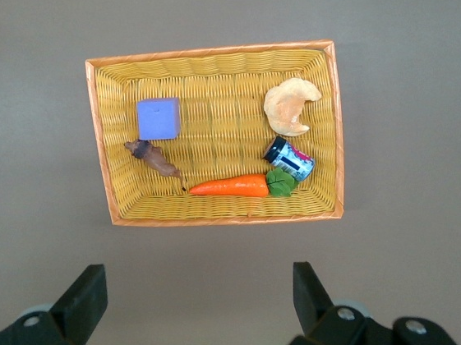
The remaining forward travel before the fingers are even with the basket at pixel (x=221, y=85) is 0.404 metres.
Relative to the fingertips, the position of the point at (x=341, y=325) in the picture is lower.
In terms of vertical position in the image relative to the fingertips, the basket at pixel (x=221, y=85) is further up.
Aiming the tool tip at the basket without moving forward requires 0.013 metres right and 0.129 metres up.
